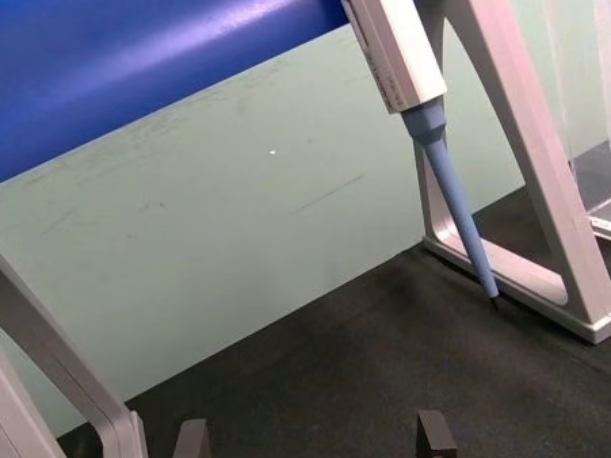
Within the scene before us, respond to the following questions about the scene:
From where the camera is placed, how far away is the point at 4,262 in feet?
0.92

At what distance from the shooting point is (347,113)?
28.58 inches

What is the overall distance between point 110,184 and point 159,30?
448 millimetres

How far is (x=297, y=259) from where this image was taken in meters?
0.76

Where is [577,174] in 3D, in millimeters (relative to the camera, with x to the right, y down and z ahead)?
(190, -38, 375)

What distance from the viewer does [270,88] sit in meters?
0.68

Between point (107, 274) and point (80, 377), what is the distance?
1.183ft

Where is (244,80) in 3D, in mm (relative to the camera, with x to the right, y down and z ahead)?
(-76, -185, 660)

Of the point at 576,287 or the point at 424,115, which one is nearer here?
the point at 424,115

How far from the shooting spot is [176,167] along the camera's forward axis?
2.166 ft

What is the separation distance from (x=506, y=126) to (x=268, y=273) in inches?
20.23

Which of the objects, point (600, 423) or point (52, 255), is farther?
point (52, 255)

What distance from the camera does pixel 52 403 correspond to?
68.9cm

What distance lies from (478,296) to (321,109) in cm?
41.3

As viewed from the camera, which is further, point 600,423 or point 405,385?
point 405,385

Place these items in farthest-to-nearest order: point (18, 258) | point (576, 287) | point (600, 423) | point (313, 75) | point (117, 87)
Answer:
point (313, 75), point (18, 258), point (576, 287), point (600, 423), point (117, 87)

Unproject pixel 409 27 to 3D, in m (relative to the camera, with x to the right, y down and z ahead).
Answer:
(0.044, -0.085, 0.225)

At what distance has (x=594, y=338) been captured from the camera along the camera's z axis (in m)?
0.30

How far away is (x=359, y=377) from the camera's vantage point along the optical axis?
0.34 metres

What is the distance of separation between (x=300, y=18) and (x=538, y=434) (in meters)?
0.23

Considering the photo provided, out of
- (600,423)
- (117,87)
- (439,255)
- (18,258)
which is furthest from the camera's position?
(18,258)

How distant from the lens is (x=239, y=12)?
0.767ft

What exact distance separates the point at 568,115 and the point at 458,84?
382 millimetres
